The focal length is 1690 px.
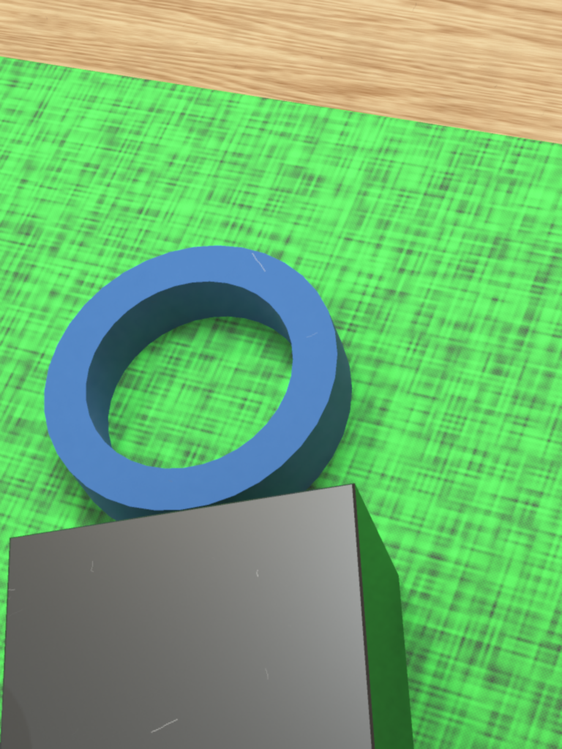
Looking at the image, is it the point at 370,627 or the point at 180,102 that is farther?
the point at 180,102

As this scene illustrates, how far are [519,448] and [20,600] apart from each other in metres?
0.177

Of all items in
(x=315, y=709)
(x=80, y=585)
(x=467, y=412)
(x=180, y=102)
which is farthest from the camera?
(x=180, y=102)

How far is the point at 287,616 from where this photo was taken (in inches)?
19.03

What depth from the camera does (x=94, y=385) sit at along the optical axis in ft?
1.996

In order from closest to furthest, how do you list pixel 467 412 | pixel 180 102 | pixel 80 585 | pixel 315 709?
1. pixel 315 709
2. pixel 80 585
3. pixel 467 412
4. pixel 180 102

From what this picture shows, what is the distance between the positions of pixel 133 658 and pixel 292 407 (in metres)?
0.120

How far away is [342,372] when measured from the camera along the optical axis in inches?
23.10

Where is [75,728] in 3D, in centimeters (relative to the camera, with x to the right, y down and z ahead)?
(-5.9, 10.1, 48.2)

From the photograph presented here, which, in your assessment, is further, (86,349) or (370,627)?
(86,349)

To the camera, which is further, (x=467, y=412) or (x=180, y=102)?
(x=180, y=102)

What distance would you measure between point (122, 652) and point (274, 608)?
0.047m

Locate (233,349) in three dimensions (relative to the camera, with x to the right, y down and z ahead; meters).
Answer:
(-0.017, -0.009, 0.621)

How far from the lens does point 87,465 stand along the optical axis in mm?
583

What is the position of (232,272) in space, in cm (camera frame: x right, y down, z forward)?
(-1.8, -3.7, 60.9)

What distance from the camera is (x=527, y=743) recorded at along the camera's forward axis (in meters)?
0.519

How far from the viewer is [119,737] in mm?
478

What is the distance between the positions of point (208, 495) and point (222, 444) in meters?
0.041

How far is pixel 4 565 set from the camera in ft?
1.965

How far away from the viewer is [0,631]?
586 millimetres

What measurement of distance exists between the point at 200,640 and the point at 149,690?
20 mm

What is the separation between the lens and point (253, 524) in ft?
1.645

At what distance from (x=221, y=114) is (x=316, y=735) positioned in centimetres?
30.1
